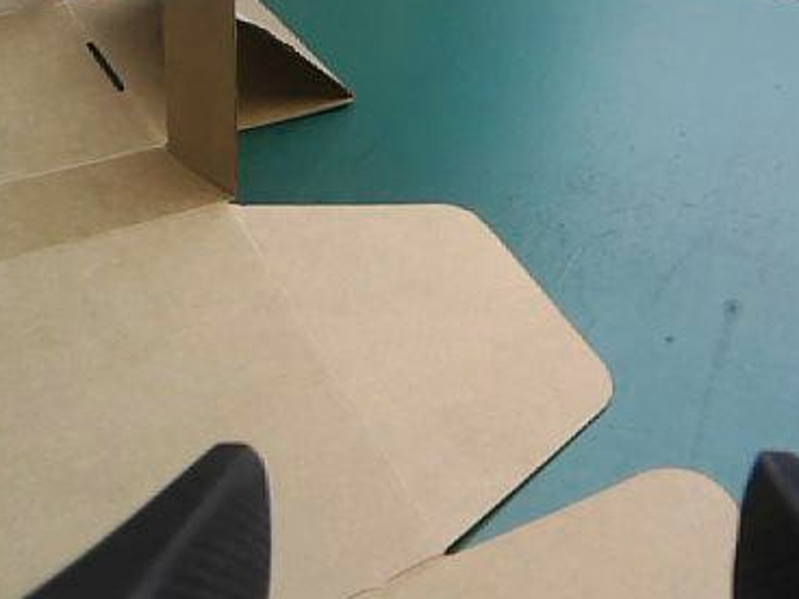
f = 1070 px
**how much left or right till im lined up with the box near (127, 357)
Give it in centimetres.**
About 13.7 centimetres left.

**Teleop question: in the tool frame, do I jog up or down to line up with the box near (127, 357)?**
The gripper should go down.

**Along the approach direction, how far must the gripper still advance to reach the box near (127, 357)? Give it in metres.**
0.253 metres forward.

